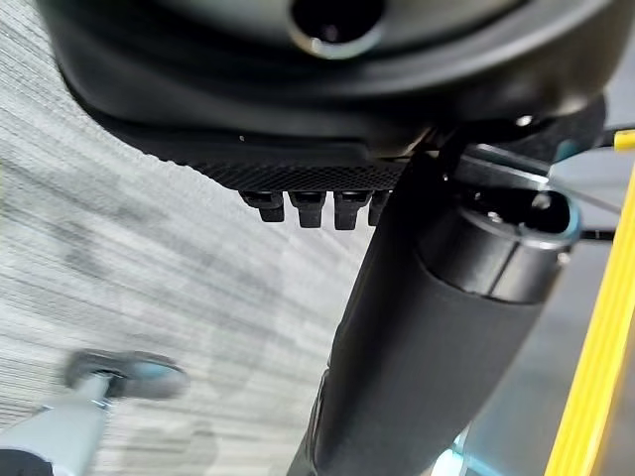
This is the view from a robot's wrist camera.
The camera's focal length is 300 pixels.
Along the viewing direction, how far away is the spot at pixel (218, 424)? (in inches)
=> It's roughly 28in from the lens.
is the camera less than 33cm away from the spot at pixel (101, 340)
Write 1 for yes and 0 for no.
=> 0
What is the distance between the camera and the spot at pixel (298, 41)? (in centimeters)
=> I'd say 4cm.
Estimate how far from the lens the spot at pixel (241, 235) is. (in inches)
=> Its depth is about 26in.
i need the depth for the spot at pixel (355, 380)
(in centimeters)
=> 8cm or so.
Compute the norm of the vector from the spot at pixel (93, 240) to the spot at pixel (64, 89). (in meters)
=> 0.23m or so.
